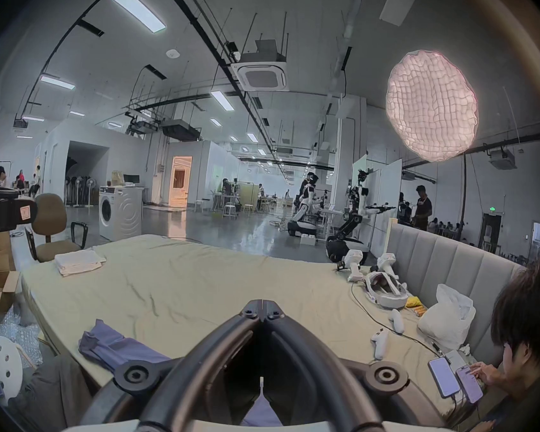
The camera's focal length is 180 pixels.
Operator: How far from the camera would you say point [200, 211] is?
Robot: 6.605 m, roughly.
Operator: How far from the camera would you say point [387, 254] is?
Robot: 0.972 m, roughly.
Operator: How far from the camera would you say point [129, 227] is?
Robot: 2.310 m, roughly.
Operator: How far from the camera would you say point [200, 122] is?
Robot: 7.065 m, roughly.
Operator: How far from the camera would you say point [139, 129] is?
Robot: 5.854 m, roughly.
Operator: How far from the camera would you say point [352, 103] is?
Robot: 3.763 m, roughly.
